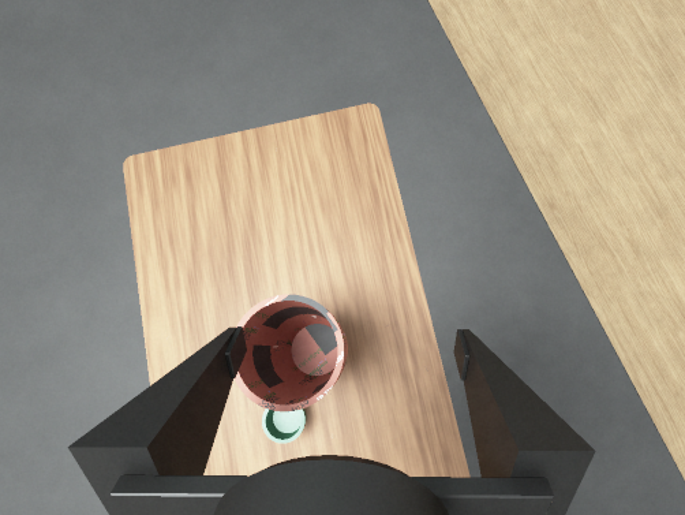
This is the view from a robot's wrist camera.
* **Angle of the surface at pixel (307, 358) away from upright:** 90°
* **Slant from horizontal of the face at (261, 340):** 86°
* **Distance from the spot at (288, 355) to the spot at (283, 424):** 2.0 inches
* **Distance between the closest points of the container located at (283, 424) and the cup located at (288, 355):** 0.6 inches
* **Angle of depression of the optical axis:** 76°
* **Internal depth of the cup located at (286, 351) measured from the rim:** 3.5 inches
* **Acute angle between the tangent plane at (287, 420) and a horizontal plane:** 0°
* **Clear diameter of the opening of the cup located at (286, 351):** 2.1 inches
